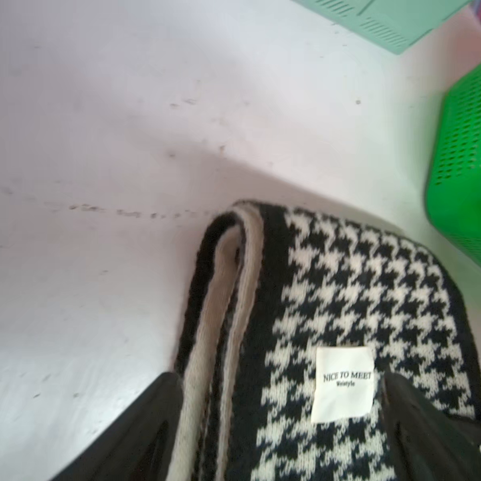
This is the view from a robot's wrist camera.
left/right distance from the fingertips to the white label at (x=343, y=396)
4.6 cm right
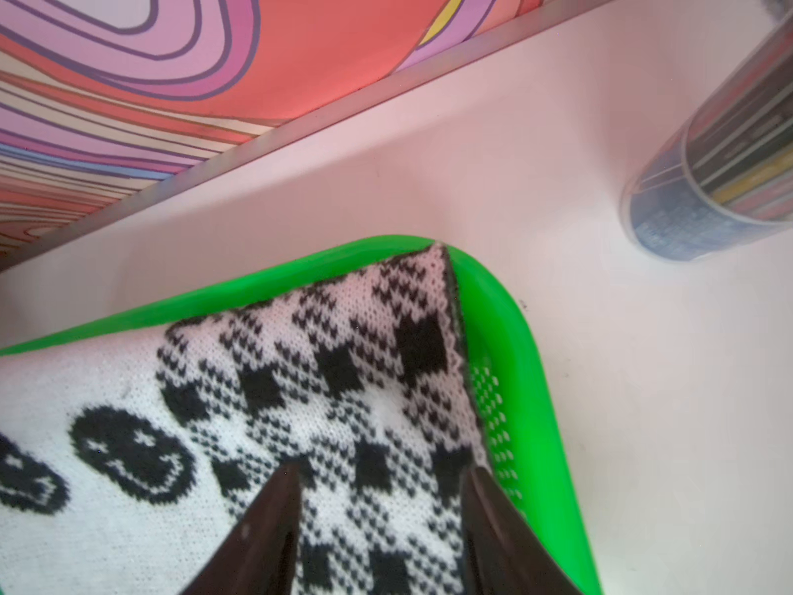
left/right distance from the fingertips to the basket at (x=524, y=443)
5.1 cm right
